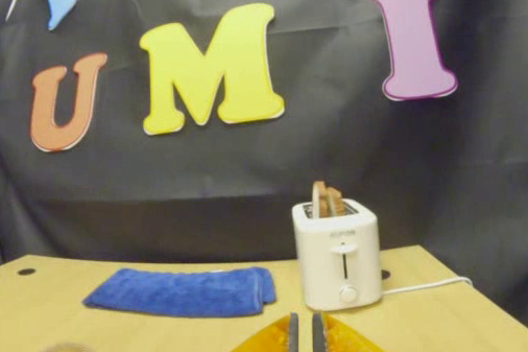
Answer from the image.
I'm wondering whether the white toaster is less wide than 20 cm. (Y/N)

Y

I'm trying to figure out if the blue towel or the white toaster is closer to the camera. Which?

white toaster

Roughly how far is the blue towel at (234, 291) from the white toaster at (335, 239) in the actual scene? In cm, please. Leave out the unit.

24.3

